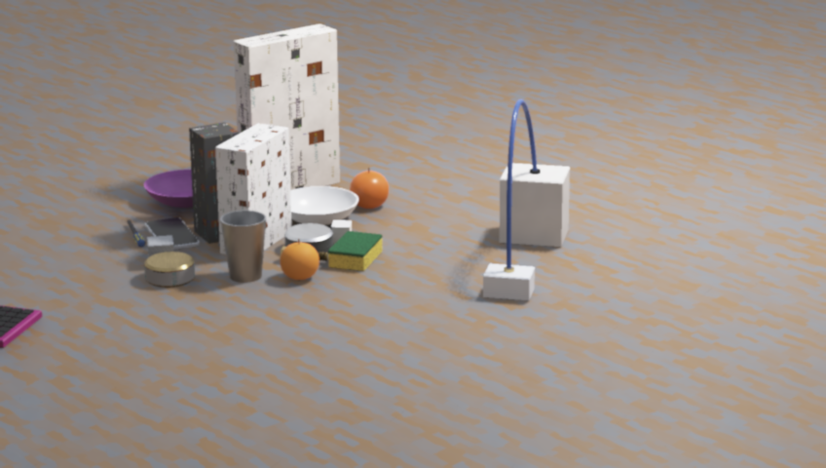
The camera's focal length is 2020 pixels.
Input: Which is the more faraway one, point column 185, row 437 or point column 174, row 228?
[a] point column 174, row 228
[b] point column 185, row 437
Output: a
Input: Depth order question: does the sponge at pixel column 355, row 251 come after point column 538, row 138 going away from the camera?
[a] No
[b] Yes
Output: a
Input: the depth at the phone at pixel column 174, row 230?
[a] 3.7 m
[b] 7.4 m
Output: a
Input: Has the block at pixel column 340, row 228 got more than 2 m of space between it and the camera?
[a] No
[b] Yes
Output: b
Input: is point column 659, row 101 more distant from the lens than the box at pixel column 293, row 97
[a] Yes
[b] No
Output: a
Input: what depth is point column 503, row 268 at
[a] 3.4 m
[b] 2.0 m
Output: a
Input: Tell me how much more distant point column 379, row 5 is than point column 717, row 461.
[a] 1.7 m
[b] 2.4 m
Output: b
